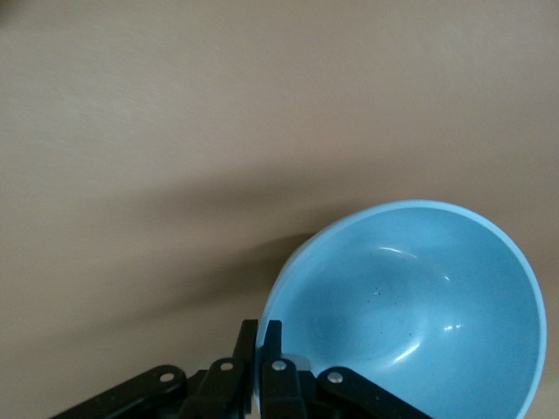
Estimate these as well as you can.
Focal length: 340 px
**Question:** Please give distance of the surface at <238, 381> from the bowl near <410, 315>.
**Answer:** approx. 116 mm

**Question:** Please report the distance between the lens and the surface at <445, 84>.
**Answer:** approx. 283 mm

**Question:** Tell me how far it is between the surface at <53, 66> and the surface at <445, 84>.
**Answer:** approx. 293 mm

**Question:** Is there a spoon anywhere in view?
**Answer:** No, there is no spoon in view.

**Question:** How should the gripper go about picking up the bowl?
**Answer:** Pinch the bowl's rim between the two fingers and lift it gently, keeping it level.

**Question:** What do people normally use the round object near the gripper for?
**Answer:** It is normally used to hold or serve food, such as soup or cereal.

